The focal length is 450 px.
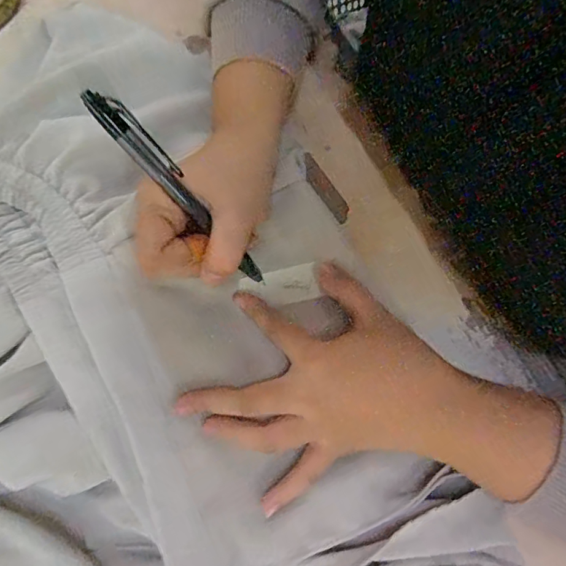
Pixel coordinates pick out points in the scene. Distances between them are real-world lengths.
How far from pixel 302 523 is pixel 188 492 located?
0.068 meters

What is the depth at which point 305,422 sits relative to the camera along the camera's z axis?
0.262m

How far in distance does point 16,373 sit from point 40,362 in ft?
0.045

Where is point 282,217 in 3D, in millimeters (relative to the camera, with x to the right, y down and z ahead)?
(0, -46, 311)

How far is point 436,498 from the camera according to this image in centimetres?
26.2

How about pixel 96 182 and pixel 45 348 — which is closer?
pixel 45 348

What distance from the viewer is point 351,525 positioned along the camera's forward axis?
256mm

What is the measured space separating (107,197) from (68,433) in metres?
0.152

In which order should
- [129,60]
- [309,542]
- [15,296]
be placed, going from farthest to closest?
1. [129,60]
2. [15,296]
3. [309,542]

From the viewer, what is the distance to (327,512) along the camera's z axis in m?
0.258

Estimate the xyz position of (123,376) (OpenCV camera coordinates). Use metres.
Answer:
(-0.098, 0.057, 0.276)

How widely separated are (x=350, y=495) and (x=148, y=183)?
0.683 feet

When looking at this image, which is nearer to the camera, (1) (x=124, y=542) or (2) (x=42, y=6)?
(1) (x=124, y=542)

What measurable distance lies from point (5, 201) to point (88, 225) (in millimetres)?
67

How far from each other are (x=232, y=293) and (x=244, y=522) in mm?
137

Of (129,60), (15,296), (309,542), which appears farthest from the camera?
(129,60)

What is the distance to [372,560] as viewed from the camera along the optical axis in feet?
0.831

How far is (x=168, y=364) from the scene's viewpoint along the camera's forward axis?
280mm

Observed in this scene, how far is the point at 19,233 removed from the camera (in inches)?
12.09

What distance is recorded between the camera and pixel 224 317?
0.293 metres

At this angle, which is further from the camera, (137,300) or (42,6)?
(42,6)

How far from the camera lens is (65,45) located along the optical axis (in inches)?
12.79

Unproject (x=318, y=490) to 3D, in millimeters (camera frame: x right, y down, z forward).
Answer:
(21, 121, 261)
